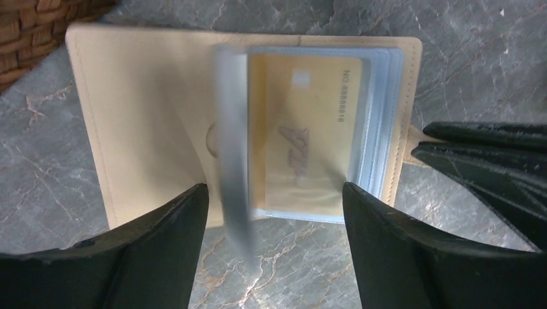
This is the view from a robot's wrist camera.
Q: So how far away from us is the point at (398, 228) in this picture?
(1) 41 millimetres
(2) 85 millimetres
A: (2) 85 millimetres
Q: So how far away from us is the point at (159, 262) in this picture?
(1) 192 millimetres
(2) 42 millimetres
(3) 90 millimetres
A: (3) 90 millimetres
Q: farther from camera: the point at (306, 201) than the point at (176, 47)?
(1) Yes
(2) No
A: (1) Yes
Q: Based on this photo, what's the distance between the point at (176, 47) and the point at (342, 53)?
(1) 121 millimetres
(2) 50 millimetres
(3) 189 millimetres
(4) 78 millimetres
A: (4) 78 millimetres
